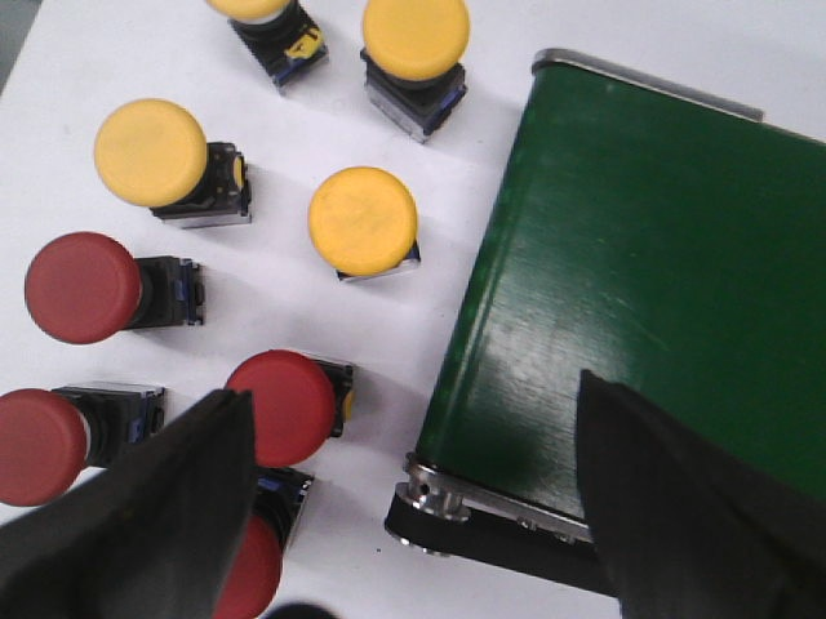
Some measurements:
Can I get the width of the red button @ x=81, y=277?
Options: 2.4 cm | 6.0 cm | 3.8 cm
3.8 cm
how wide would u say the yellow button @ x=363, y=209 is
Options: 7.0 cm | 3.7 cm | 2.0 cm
3.7 cm
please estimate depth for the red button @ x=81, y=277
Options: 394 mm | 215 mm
215 mm
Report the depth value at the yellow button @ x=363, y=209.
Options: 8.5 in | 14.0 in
8.5 in
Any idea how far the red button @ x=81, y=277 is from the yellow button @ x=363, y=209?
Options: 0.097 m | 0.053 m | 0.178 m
0.097 m
